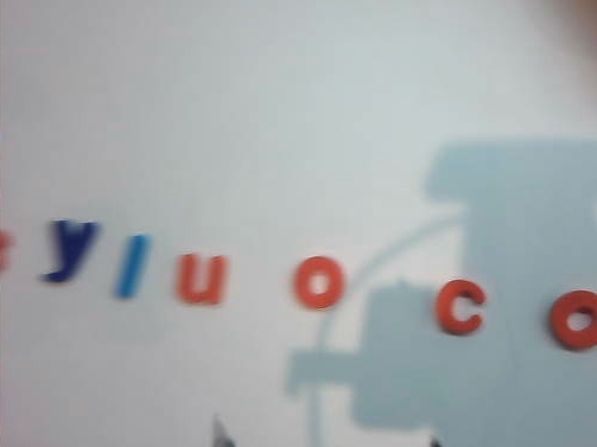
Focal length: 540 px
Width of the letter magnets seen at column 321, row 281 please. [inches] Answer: ~1.0 inches
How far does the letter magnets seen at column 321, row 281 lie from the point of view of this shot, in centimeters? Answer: ~26.0 centimeters
